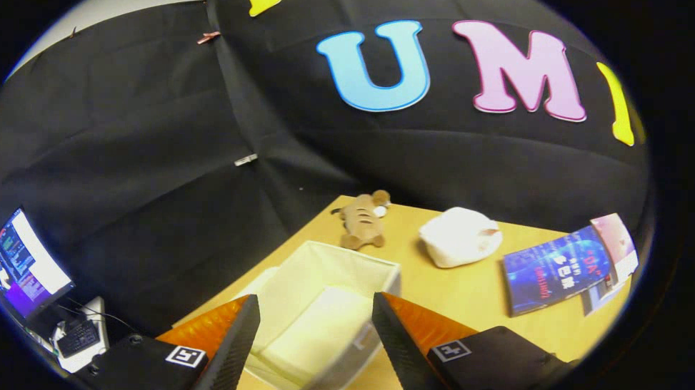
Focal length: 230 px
**Quick one: depth of the white bundled cloth @ (459, 236)? Reply in plain English.**
Its depth is about 438 millimetres.

**Quick one: depth of the cream fabric storage box @ (353, 268)? Reply in plain English.**
Its depth is about 404 millimetres.

**Quick one: depth of the wooden table @ (468, 295)? Reply in plain English.**
Its depth is about 397 millimetres.

**Quick one: depth of the brown plush toy @ (363, 219)? Reply in plain English.**
Its depth is about 630 millimetres.

**Quick one: depth of pixel (146, 237)? Reply in plain English.**
Its depth is about 653 millimetres.

**Quick one: depth of pixel (255, 136)? Reply in plain English.**
Its depth is about 974 millimetres.

